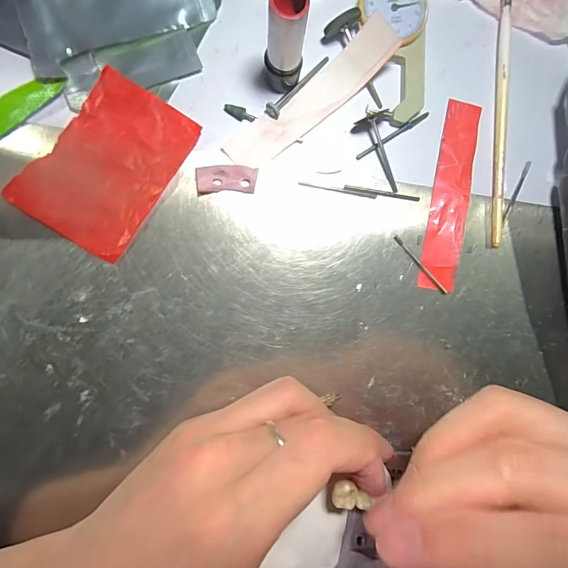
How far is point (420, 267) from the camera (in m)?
0.209
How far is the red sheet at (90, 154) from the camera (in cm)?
18.7
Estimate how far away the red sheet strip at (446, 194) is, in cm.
21.3
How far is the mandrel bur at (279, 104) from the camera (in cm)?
19.9
